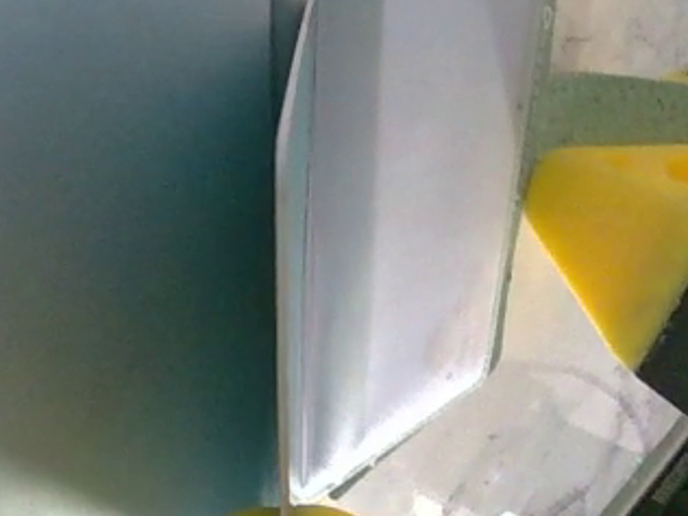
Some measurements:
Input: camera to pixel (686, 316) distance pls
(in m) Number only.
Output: 0.145
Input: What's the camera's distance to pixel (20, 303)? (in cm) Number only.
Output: 8.1
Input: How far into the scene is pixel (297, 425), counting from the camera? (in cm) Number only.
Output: 12.4
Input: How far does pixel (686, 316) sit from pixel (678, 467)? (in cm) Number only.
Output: 33.4
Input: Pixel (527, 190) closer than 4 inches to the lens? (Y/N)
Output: N
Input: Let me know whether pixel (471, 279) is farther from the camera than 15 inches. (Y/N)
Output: N
